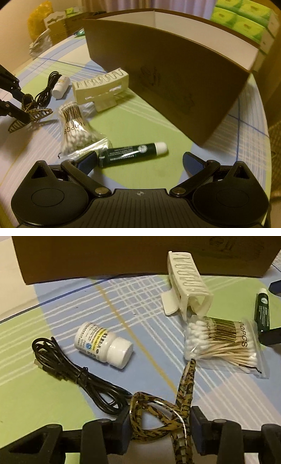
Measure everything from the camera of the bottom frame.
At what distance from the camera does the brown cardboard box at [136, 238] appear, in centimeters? About 22 cm
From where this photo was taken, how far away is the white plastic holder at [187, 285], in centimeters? About 21 cm
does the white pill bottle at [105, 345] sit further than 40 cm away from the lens No
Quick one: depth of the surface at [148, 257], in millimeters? About 247 mm
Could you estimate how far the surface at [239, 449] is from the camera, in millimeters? About 72 mm
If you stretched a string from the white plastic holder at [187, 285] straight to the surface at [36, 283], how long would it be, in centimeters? About 17 cm
